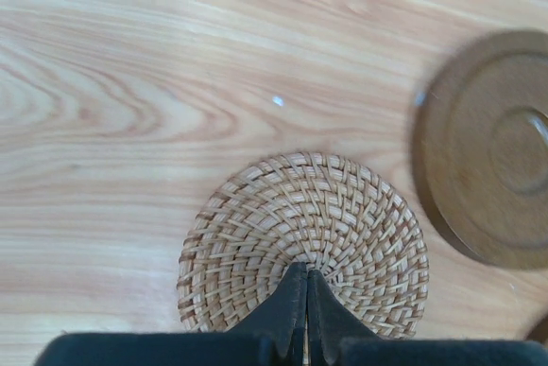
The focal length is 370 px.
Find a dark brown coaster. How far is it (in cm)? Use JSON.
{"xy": [508, 142], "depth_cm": 16.8}
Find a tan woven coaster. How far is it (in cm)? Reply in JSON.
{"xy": [316, 208], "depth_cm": 15.5}
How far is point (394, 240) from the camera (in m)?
0.166
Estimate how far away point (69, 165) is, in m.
0.138
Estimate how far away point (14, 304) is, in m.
0.135
